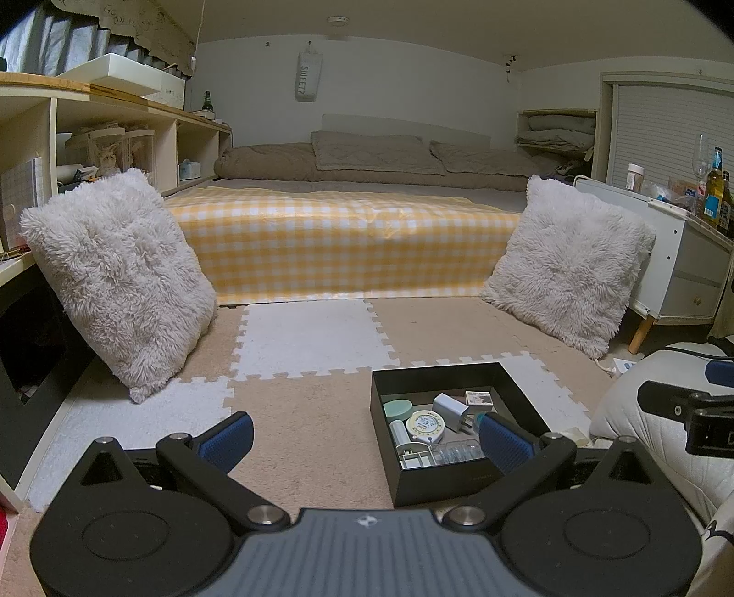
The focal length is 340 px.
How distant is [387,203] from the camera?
791mm

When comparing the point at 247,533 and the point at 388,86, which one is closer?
the point at 247,533

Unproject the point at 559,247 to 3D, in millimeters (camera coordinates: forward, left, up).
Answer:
(666, -436, 198)

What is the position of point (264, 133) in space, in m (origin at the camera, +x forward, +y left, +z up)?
(1.745, 0.610, 1.214)

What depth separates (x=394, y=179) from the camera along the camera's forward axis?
5.637 ft

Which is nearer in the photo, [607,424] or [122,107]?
[607,424]

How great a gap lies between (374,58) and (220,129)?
1.04 m

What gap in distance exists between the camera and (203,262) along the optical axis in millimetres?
701

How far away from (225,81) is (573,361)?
7.318ft

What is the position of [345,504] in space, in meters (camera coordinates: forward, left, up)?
(0.350, 0.023, -0.189)

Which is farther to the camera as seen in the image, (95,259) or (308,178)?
(308,178)

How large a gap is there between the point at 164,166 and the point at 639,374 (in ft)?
4.44

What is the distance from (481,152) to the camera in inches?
75.79

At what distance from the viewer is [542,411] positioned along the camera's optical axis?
492mm

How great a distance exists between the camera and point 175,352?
507 mm

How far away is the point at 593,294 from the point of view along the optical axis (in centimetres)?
62.0

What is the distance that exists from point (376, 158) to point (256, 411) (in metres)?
1.67

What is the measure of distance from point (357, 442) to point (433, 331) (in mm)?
344

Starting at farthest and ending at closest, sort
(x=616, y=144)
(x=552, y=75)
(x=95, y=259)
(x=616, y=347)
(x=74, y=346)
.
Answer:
(x=552, y=75), (x=616, y=144), (x=616, y=347), (x=74, y=346), (x=95, y=259)

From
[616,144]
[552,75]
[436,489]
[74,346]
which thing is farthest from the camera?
[552,75]

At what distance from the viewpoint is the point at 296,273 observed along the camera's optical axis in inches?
30.27

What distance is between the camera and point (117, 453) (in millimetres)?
72

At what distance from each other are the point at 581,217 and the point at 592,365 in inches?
12.97
